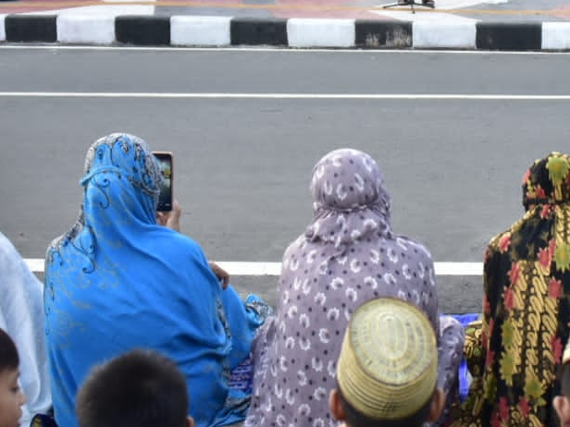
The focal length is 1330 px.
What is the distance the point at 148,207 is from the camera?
4134mm

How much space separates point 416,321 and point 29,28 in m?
11.2

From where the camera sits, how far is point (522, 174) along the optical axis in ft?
22.6

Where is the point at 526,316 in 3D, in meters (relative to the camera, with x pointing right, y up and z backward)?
(0.67, -0.29, -3.70)

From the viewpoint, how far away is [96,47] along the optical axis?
12409 millimetres

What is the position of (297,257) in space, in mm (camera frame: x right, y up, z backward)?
(37, -124, -3824)

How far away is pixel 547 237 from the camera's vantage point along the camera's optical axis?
146 inches

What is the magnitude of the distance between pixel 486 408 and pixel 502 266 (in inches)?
17.4

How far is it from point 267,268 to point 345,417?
3.09 metres

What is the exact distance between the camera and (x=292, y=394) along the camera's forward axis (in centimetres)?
375

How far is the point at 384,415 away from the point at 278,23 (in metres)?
10.4

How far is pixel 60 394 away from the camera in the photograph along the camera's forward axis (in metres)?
4.12

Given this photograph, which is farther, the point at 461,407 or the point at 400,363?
the point at 461,407

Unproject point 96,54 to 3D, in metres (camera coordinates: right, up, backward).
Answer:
(-1.61, 1.37, -11.71)

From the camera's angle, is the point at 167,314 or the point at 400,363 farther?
the point at 167,314

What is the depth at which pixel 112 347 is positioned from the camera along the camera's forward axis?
398cm

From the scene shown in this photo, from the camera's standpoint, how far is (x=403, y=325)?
2.55 meters

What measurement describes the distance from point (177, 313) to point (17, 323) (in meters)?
0.56

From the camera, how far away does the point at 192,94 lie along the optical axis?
30.6ft

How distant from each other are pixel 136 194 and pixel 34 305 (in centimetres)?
58
